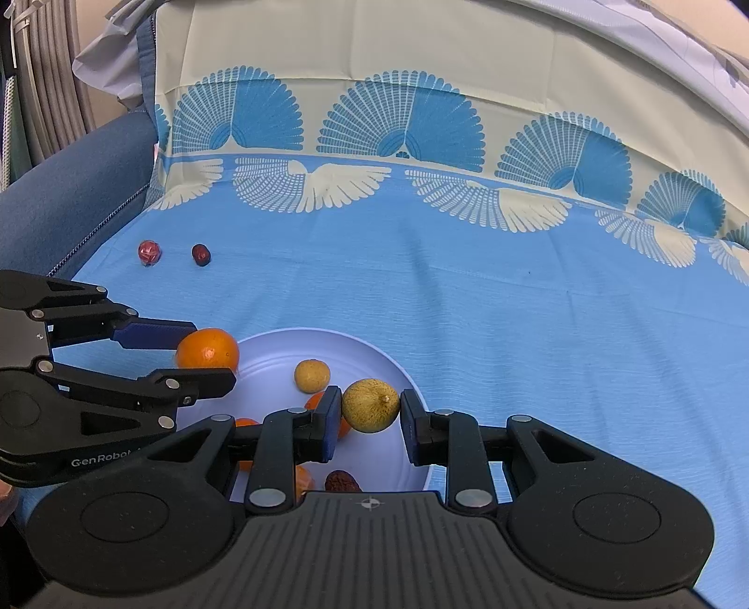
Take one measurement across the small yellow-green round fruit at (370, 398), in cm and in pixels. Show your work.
Real size: about 2.2 cm
Edges: (370, 378), (370, 434)
Size in the image = 434 - 378 = 56 px
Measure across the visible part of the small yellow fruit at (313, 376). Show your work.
Real size: about 2.8 cm
Edges: (294, 376), (330, 376)
Size in the image = 330 - 294 = 36 px
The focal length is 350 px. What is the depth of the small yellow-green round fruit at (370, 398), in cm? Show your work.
Distance from the camera = focal length * real size / size in the image = 350 * 2.2 / 56 = 13.8 cm
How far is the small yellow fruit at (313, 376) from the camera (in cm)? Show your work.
Distance from the camera = focal length * real size / size in the image = 350 * 2.8 / 36 = 27.2 cm
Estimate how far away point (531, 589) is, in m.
0.033
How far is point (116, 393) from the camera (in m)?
0.113
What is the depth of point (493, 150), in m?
0.511
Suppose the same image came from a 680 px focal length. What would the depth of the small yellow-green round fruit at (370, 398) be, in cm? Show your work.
Distance from the camera = focal length * real size / size in the image = 680 * 2.2 / 56 = 26.7 cm
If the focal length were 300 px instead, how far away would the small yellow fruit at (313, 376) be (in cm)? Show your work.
Distance from the camera = focal length * real size / size in the image = 300 * 2.8 / 36 = 23.3 cm
